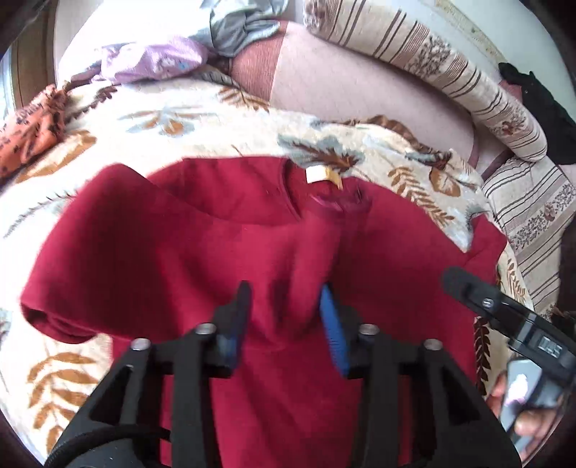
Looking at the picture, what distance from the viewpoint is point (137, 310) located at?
0.114 m

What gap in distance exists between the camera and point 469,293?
9.8 cm

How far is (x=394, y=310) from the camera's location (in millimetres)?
189

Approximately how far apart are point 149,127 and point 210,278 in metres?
0.260

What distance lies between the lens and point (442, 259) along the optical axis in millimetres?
253

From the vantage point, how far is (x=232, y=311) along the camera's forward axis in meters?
0.091

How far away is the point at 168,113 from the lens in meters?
0.281

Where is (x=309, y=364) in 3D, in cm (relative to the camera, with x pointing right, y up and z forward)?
(1.7, -9.3, 14.2)

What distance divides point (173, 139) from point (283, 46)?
31.5 centimetres

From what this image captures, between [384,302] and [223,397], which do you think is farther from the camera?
[384,302]

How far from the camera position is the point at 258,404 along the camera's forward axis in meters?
0.114

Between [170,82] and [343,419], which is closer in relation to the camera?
[343,419]

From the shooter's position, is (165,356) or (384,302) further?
(384,302)

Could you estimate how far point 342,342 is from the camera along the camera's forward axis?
0.245 feet

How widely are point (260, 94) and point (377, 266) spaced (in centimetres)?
40.6

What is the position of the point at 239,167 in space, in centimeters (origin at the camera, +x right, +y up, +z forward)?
(-4.9, 7.4, 22.7)

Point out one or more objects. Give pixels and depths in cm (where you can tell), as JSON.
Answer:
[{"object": "grey garment", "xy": [244, 25]}, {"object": "leaf-patterned blanket", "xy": [151, 119], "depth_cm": 26.6}, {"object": "orange patterned cloth", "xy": [32, 133]}, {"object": "striped bolster", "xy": [449, 79]}, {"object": "lilac garment", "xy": [151, 61]}]

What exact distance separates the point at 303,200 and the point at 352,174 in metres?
0.119
